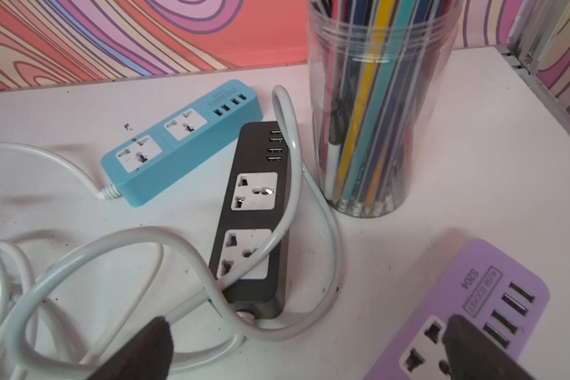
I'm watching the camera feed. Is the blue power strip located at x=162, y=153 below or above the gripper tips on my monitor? Above
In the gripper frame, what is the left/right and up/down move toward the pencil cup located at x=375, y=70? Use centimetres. 3.4cm right, 6.3cm up
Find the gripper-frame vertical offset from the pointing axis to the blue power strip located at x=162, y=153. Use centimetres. 2.2cm down
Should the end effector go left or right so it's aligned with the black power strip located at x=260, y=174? Left
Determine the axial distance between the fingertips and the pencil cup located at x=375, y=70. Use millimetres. Roughly 91mm
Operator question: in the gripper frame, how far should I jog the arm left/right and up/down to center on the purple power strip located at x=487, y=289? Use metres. 0.107m right, 0.048m down
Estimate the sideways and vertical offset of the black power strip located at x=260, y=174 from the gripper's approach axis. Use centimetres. 3.9cm left, 2.5cm down
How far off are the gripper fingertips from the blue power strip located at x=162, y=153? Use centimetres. Roughly 23.1cm
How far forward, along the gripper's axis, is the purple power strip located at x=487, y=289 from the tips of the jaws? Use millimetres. Roughly 61mm
